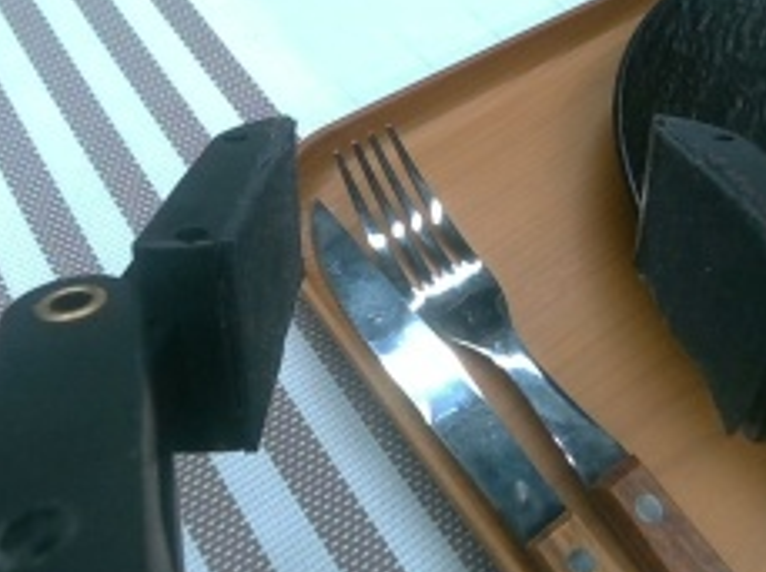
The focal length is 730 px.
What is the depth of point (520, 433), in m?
0.15
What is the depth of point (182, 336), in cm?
7.9
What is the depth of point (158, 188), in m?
0.18
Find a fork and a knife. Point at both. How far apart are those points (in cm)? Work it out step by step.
Fork: pixel (436, 272), depth: about 17.0 cm
Knife: pixel (550, 530), depth: about 14.3 cm
Offset in the image plane: about 5.4 cm
Depth offset = 17.0 - 14.3 = 2.7 cm
Total distance = sqrt(offset in the image plane^2 + depth offset^2) = sqrt(5.4^2 + 2.7^2) = 6.0 cm
